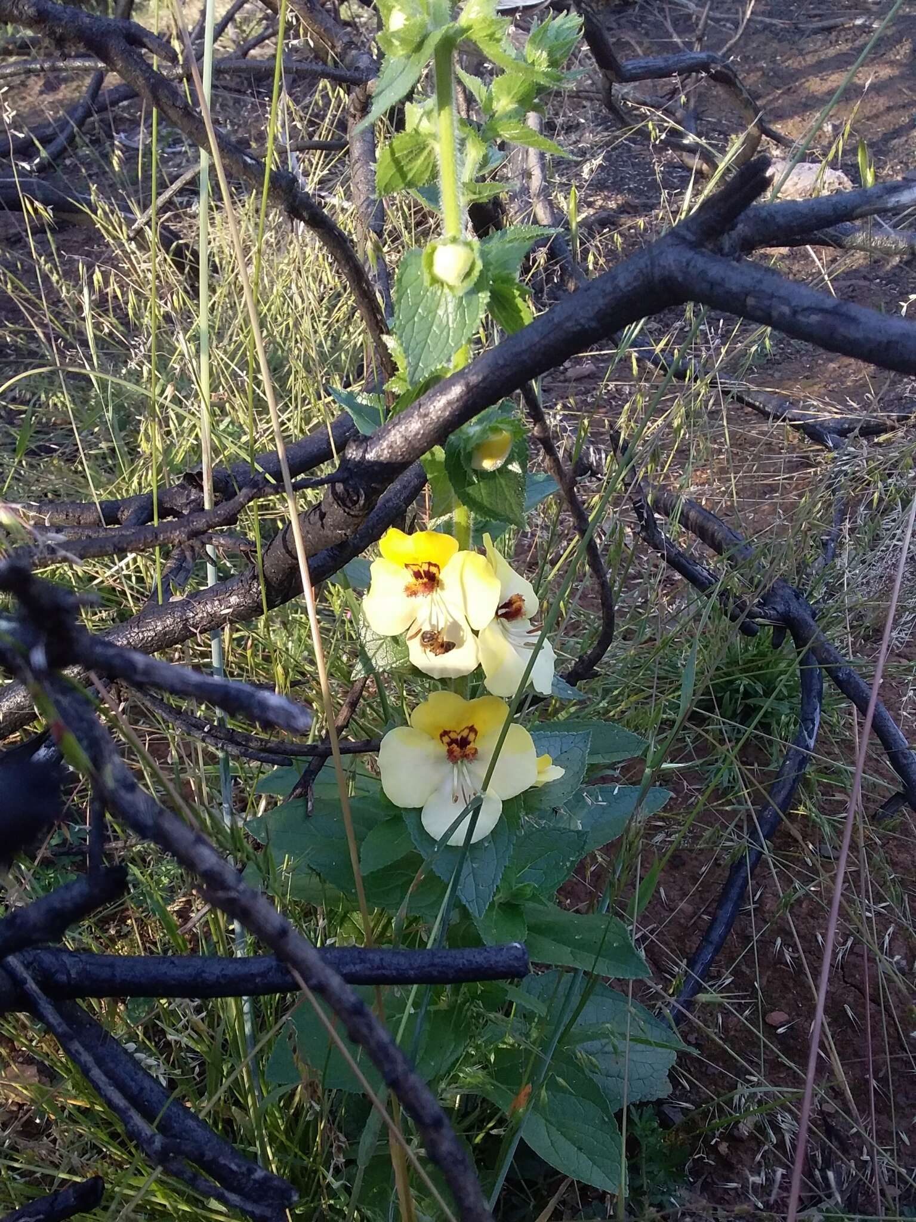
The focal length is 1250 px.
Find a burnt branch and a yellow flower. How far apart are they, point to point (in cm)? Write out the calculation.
Burnt branch: at (759, 832), depth ≈ 67.3 cm
Yellow flower: at (513, 634), depth ≈ 50.5 cm
Gap in the image plane ≈ 17.8 cm
Depth gap = 67.3 - 50.5 = 16.8 cm
Straight-line distance = sqrt(gap in the image plane^2 + depth gap^2) = sqrt(17.8^2 + 16.8^2) = 24.5 cm
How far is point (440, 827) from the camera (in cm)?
50.1
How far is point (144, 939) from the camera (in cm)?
65.9
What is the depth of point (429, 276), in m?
0.44
